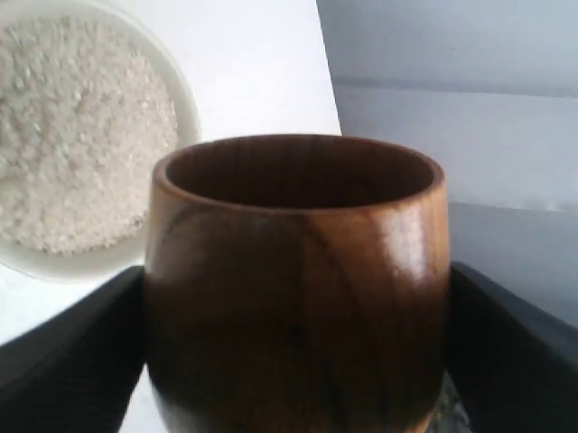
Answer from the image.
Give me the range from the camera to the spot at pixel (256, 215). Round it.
8 centimeters
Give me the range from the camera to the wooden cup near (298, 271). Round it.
8 centimeters
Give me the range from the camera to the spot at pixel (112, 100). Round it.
22 centimeters
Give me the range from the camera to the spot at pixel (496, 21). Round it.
52 centimeters
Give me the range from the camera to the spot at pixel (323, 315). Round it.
8 centimeters
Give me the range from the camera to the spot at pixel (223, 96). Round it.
35 centimeters
